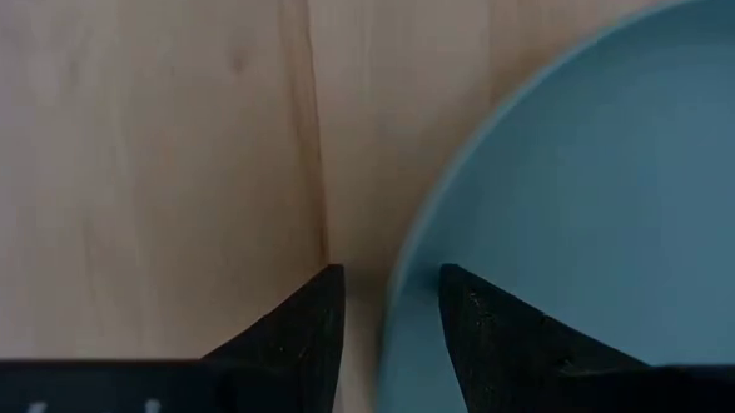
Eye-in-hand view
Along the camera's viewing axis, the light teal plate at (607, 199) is 119 mm out.
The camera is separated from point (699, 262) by 128 mm.
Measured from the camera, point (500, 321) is 73 mm away.
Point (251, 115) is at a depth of 99 mm.
